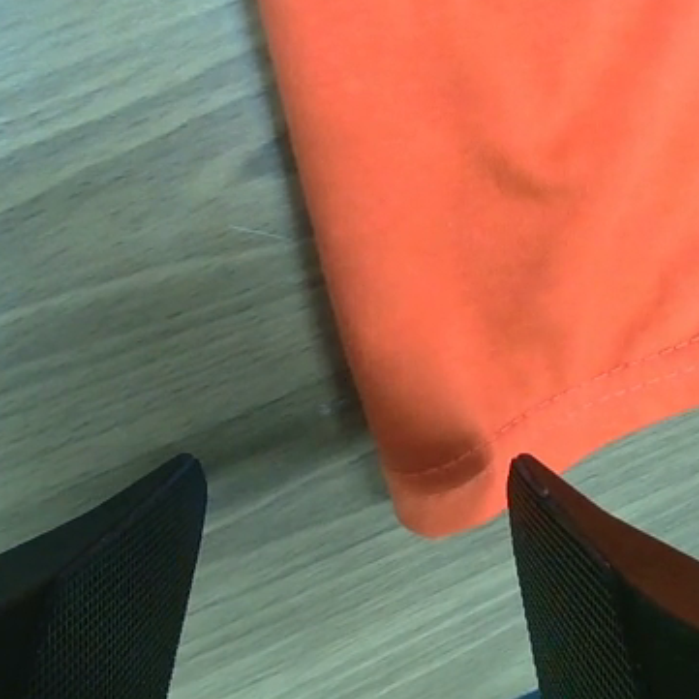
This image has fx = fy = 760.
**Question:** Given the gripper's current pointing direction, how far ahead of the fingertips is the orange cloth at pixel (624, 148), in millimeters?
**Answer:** 43 millimeters or so.

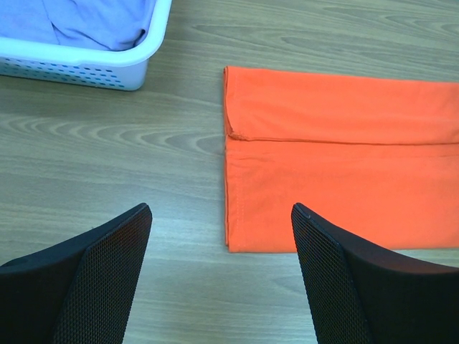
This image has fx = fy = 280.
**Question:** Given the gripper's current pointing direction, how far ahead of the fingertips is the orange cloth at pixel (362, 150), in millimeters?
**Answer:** 165 millimeters or so.

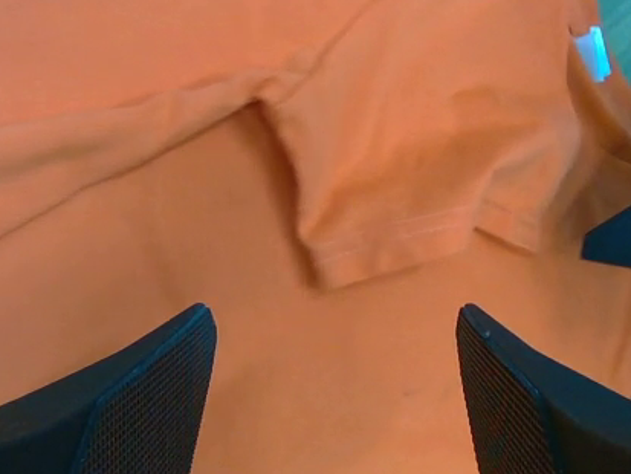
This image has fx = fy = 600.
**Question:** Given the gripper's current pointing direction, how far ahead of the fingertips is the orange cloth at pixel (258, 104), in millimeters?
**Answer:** 113 millimeters or so.

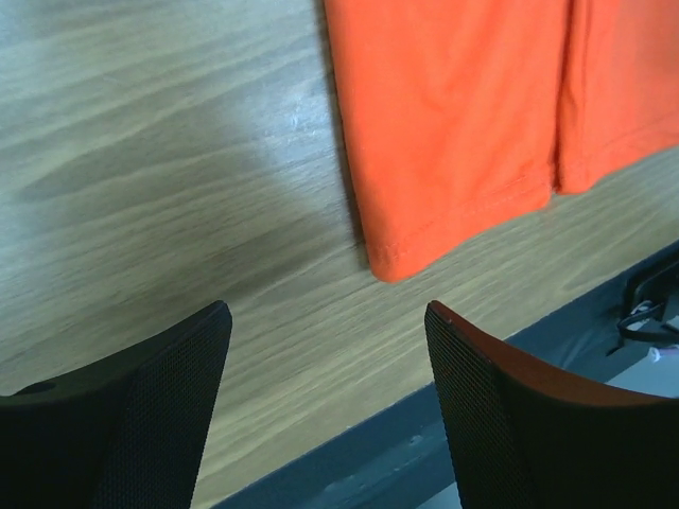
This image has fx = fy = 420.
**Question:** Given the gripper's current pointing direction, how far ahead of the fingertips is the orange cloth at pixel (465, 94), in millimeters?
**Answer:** 78 millimeters or so.

